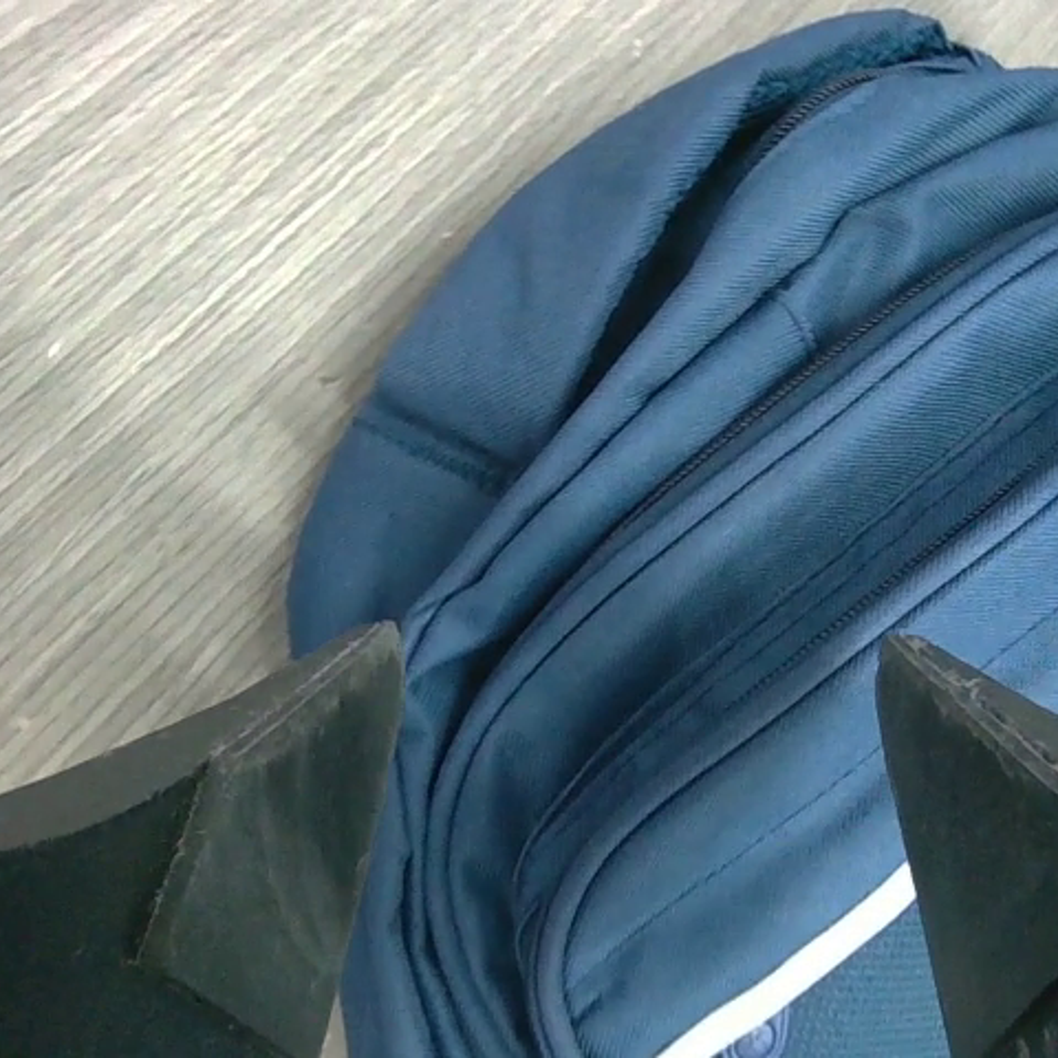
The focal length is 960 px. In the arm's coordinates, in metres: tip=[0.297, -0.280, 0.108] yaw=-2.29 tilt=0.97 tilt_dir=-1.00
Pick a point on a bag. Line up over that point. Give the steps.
Bag: pixel (889, 353)
Spot straight below the gripper: (576, 637)
Gap right in the image ≈ 0.056 m
Gap up in the image ≈ 0.053 m
Image right, in the arm's axes = (cos(yaw), sin(yaw)) = (cos(-2.29), sin(-2.29)) = (-0.659, -0.752)
Image up, in the arm's axes = (-sin(yaw), cos(yaw)) = (0.752, -0.659)
Move = gap right × image right + gap up × image up = 0.056 × (-0.659, -0.752) + 0.053 × (0.752, -0.659) = (0.003, -0.077) m
Goal = tip + move = (0.297, -0.280) + (0.003, -0.077) = (0.300, -0.357) m
Length of the move = √(0.003² + (-0.077)²) = 0.077 m
Lined up before moving (within 0.02 m)? 0.077 ≥ 0.02, so no
